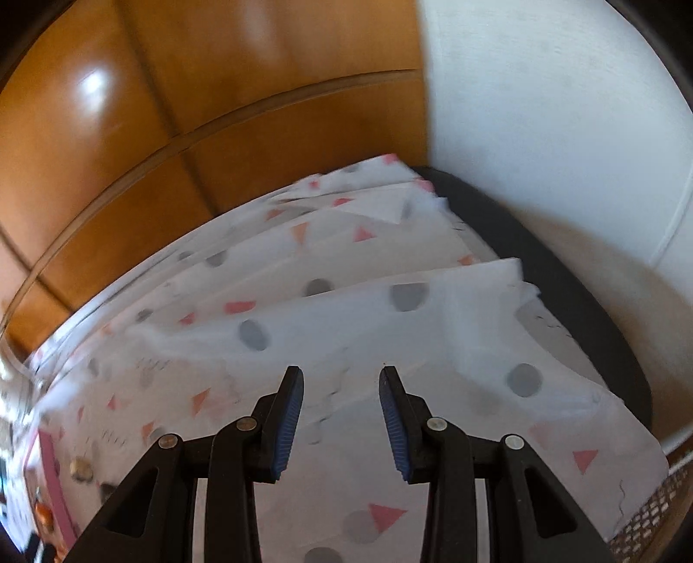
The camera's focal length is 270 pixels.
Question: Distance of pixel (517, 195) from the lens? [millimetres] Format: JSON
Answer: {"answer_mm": 291}

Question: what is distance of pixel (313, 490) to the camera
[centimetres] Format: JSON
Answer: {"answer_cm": 16.4}

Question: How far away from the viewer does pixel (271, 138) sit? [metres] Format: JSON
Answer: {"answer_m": 0.310}

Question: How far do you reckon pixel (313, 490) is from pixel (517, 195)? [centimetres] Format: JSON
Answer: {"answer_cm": 41.6}

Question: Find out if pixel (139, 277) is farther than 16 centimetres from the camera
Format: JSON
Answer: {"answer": true}

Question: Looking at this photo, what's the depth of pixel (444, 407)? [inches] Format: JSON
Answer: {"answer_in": 7.1}

